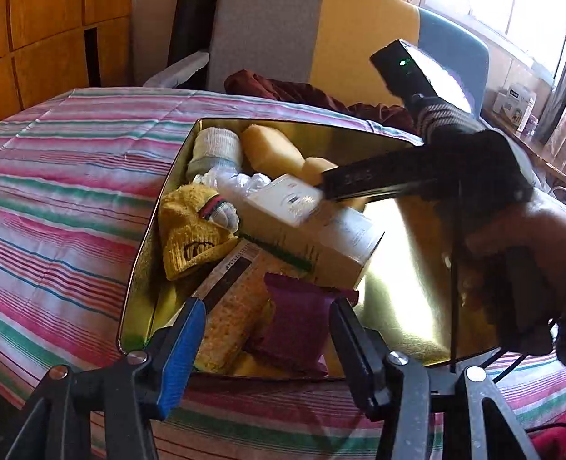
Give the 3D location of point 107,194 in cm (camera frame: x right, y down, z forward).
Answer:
(-18.9, -3.8, 25.7)

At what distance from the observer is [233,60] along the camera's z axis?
2.834 feet

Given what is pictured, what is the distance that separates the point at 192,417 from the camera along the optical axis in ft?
0.437

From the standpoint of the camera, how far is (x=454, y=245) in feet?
0.490

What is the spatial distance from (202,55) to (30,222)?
0.867 metres

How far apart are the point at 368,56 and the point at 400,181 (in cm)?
94.1

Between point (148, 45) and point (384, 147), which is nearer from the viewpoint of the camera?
point (384, 147)

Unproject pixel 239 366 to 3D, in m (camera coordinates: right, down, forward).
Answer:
(-0.027, 0.086, 0.160)

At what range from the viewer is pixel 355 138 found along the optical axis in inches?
12.78

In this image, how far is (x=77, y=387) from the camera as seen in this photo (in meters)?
0.056

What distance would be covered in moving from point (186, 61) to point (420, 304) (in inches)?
35.15

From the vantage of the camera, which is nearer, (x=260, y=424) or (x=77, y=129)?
(x=260, y=424)

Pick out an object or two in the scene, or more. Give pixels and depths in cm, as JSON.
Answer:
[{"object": "rolled cloth", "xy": [214, 148], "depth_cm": 26.4}, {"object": "cracker pack", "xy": [232, 302], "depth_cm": 16.4}, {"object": "purple packet", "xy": [295, 320], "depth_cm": 14.4}, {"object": "pale sponge", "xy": [268, 143], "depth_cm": 26.3}, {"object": "open gold box", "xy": [418, 275], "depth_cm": 24.0}, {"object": "white carton", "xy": [309, 230], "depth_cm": 18.0}]

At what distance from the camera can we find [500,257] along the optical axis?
0.125m

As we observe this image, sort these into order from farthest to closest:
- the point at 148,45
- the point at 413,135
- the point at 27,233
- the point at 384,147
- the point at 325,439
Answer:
the point at 148,45, the point at 413,135, the point at 384,147, the point at 27,233, the point at 325,439

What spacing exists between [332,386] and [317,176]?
171 mm

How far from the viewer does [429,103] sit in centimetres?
12.9

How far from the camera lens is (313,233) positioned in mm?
178
